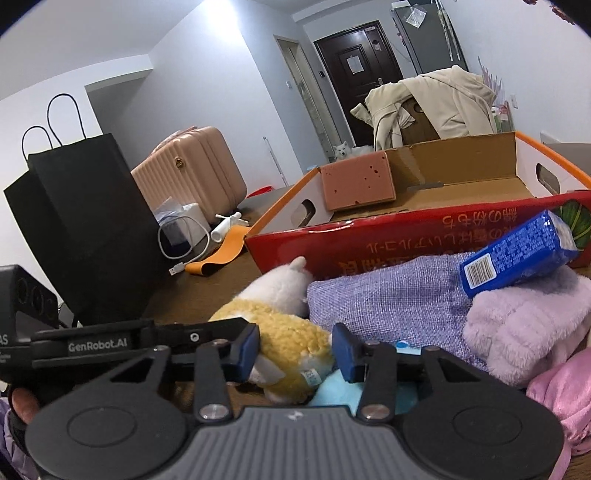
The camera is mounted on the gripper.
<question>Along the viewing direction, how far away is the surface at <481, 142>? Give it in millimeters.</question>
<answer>~292 millimeters.</answer>
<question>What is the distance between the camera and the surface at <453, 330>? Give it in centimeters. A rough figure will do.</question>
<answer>~15 centimeters.</answer>
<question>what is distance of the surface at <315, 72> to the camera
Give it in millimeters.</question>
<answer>~3388 millimeters.</answer>
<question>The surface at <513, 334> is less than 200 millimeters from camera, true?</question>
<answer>Yes.</answer>
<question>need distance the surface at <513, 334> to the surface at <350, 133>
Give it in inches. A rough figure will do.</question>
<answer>~188 inches.</answer>
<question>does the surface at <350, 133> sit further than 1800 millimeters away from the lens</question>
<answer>Yes.</answer>
